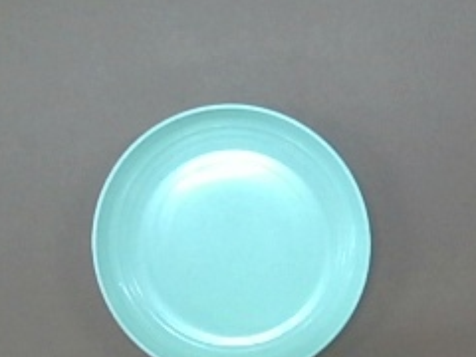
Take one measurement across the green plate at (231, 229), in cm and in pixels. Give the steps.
Actual span: about 19.6 cm
Edges: (94, 243), (369, 243)
Apparent span = 369 - 94 = 275 px
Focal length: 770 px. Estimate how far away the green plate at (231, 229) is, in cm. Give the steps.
Distance = focal length * actual span / apparent span = 770 * 19.6 / 275 = 54.9 cm
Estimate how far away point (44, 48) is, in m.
0.552
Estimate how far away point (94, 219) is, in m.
0.568
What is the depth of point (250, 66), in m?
0.554
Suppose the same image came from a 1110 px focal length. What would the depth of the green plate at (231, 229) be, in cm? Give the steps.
Distance = focal length * actual span / apparent span = 1110 * 19.6 / 275 = 79.1 cm
